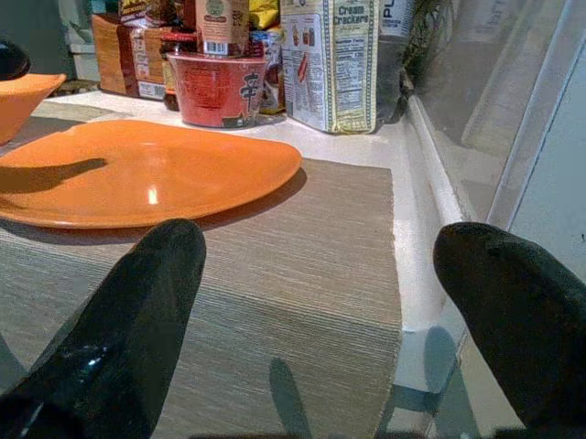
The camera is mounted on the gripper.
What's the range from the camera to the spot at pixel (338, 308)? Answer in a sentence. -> Relative to the camera, the spot at pixel (338, 308) sits at a depth of 170 mm.
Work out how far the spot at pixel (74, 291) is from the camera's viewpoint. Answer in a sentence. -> From the viewpoint of this photo, the spot at pixel (74, 291) is 204 mm away.
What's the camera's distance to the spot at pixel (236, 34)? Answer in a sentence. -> Along the camera's viewing axis, the spot at pixel (236, 34) is 477 mm out.
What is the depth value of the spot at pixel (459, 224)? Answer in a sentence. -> Looking through the camera, the spot at pixel (459, 224) is about 98 mm away.
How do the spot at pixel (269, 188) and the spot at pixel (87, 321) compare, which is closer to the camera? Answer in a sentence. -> Of the spot at pixel (269, 188) and the spot at pixel (87, 321), the lower depth value goes to the spot at pixel (87, 321).
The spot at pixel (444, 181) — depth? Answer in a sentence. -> The spot at pixel (444, 181) is at a depth of 235 mm.
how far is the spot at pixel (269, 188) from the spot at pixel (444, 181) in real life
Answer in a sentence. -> The distance separating the spot at pixel (444, 181) and the spot at pixel (269, 188) is roughly 115 mm.
